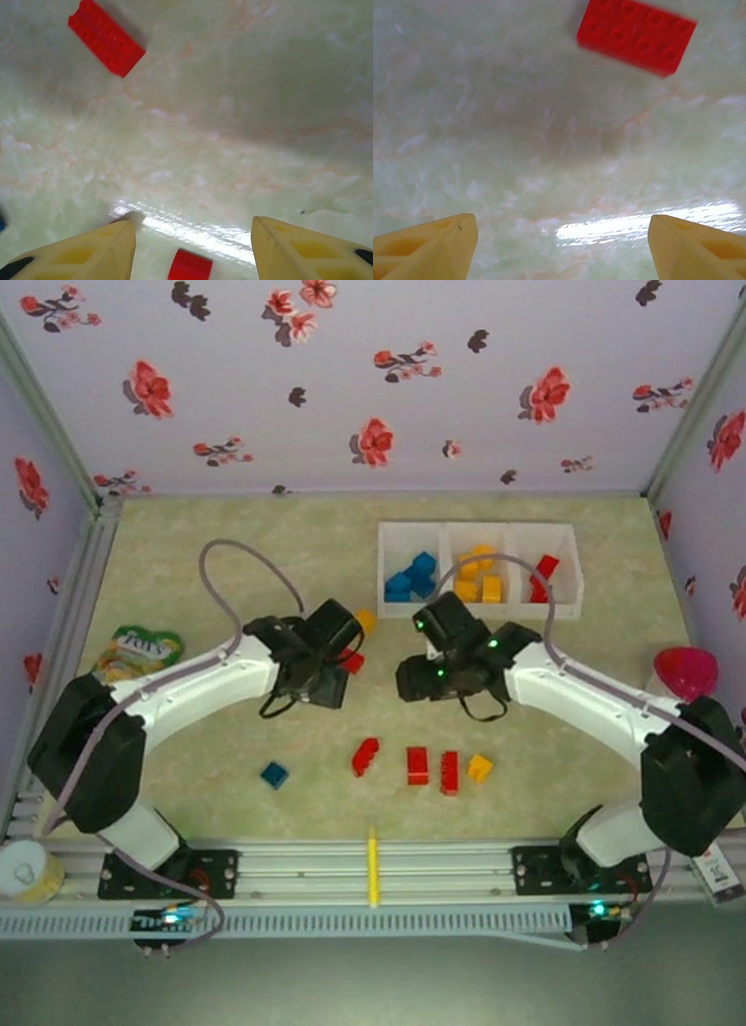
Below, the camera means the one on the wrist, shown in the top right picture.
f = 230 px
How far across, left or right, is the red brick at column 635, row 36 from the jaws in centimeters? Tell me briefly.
4.2 cm right, roughly.
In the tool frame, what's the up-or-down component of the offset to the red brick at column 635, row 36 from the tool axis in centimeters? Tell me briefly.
About 6.0 cm up.
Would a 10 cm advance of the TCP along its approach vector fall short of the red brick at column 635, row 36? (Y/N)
N.
